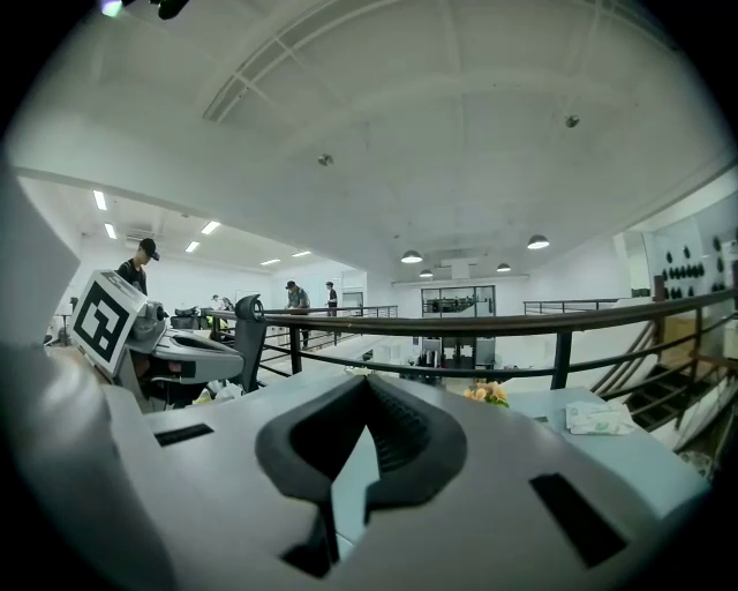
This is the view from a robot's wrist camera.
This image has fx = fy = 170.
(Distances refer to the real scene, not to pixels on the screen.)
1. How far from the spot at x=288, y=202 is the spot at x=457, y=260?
5.54 m.
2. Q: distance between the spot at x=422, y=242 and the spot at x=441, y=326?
5.10 m.
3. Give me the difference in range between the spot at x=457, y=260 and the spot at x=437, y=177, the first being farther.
3.00 m.
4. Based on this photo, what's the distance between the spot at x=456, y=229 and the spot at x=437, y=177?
2.03 m.
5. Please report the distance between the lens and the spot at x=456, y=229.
4.45 m.
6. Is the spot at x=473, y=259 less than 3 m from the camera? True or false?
False.
